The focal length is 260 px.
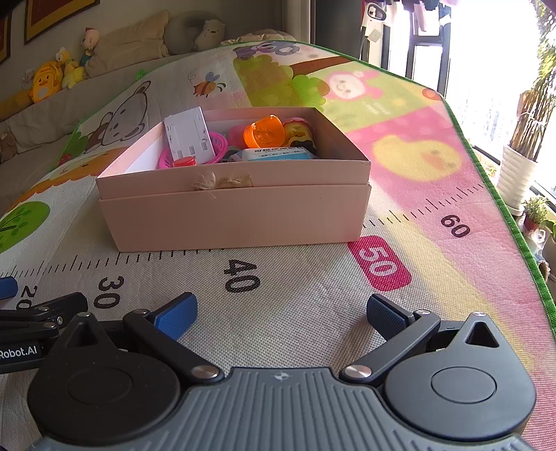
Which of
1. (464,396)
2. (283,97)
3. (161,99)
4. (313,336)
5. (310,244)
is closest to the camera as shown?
(464,396)

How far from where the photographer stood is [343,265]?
0.596 ft

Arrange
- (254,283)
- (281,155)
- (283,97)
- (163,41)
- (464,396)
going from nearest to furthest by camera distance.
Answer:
(464,396) < (254,283) < (281,155) < (283,97) < (163,41)

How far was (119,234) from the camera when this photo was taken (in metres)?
0.176

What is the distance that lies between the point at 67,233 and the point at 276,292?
235mm

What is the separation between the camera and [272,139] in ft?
0.936

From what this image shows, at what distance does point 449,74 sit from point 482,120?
2.042 feet

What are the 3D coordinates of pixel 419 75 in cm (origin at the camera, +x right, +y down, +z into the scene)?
(161.2, -186.7, 231.2)

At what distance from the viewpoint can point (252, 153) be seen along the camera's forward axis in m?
0.233

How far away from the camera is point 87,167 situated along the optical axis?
34.6 cm

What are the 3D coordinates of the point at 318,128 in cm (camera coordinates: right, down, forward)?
(4.3, -12.6, 28.8)

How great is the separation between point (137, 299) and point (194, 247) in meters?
0.060

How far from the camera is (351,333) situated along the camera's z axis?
13.9 centimetres

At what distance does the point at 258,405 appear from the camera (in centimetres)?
4.5

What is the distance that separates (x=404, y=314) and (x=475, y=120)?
8.866 feet

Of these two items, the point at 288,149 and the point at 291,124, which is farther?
the point at 291,124

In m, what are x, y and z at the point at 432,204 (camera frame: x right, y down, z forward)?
(0.158, -0.032, 0.239)

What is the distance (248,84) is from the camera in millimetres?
470

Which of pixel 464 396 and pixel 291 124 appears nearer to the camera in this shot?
pixel 464 396

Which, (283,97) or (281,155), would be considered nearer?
(281,155)

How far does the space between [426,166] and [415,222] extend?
0.117 metres

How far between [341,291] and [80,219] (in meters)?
0.280

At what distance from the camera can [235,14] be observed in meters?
0.970
